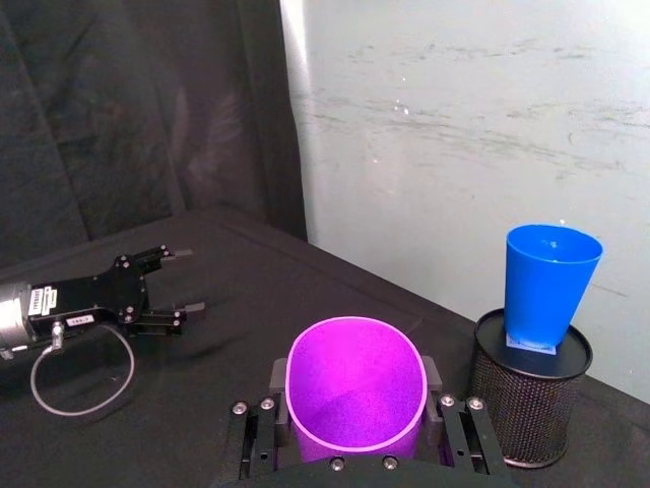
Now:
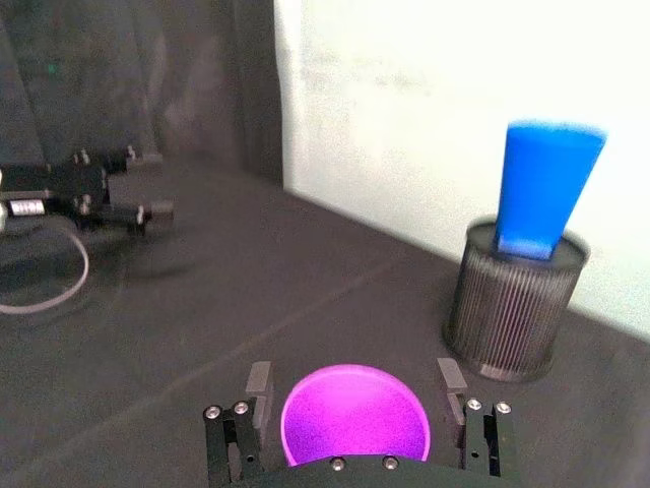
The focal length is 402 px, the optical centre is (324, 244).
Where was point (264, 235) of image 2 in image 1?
[289, 301]
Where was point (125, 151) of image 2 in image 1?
[159, 250]
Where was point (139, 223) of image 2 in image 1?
[176, 325]
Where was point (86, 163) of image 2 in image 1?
[126, 266]
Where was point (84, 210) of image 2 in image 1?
[128, 320]
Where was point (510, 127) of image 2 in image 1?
[510, 236]
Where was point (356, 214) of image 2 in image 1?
[379, 247]
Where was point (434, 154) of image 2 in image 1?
[450, 193]
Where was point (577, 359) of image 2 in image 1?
[593, 439]
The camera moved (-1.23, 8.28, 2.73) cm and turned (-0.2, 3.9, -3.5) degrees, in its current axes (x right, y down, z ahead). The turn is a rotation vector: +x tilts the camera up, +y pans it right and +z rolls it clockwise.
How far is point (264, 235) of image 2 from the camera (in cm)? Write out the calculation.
Same point in image 1: (289, 301)
Lens distortion: small
With the camera's turn undone = (289, 301) rotated by (0.2, -3.9, 3.5) degrees = (258, 297)
Parallax in y = 297 − 235 = 62 px
Pixels from centre = 297 − 244 = 53 px
Depth = (focal length × move down − pixels from centre × move ahead) ÷ parallax = (402 × 8.28 − 53 × 2.73) ÷ 62 = (3328.56 − 144.69) ÷ 62 = 3183.87 ÷ 62 = 51.4 cm
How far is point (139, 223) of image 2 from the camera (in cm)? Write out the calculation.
Same point in image 1: (176, 325)
Lens distortion: small
With the camera's turn undone = (176, 325) rotated by (0.2, -3.9, 3.5) degrees = (139, 316)
Parallax in y = 316 − 223 = 93 px
Pixels from centre = 316 − 244 = 72 px
Depth = (focal length × move down − pixels from centre × move ahead) ÷ parallax = (402 × 8.28 − 72 × 2.73) ÷ 93 = (3328.56 − 196.56) ÷ 93 = 3132 ÷ 93 = 33.7 cm
